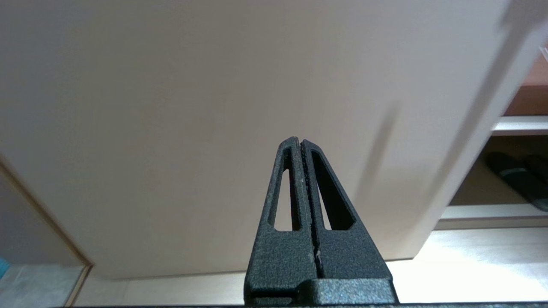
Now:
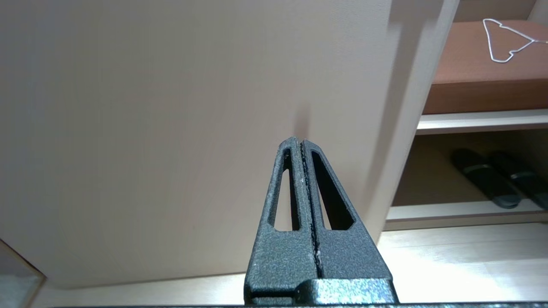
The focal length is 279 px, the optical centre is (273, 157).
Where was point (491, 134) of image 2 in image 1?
[523, 138]
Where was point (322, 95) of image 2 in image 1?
[415, 93]
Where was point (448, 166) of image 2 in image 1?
[484, 168]
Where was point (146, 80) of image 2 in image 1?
[249, 70]
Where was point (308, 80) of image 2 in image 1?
[405, 77]
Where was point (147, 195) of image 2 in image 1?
[218, 187]
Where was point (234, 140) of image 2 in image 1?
[318, 135]
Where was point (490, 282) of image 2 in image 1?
[535, 284]
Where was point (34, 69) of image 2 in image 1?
[140, 55]
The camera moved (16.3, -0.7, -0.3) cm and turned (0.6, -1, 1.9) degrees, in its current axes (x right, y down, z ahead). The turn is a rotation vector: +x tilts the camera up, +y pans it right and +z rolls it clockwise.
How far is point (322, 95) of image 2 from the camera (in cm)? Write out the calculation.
Same point in image 1: (415, 93)
Lens distortion: small
With the camera's turn undone = (415, 93) rotated by (-0.6, 1, -1.9) degrees = (419, 91)
Disparity in x = 419 − 322 = 97 px
Pixels from centre = 419 − 273 = 146 px
Depth = (focal length × move right − pixels from centre × move ahead) / disparity = (279 × 16.3 − 146 × (-0.3)) / 97 = (4547.7 − (-43.8)) / 97 = 4591.5 / 97 = 47.3 cm
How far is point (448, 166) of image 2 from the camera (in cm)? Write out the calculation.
Same point in image 1: (484, 168)
Lens distortion: small
With the camera's turn undone = (484, 168) rotated by (-0.6, 1, -1.9) degrees = (492, 164)
Disparity in x = 492 − 448 = 44 px
Pixels from centre = 492 − 273 = 219 px
Depth = (focal length × move right − pixels from centre × move ahead) / disparity = (279 × 16.3 − 219 × (-0.3)) / 44 = (4547.7 − (-65.7)) / 44 = 4613.4 / 44 = 104.8 cm
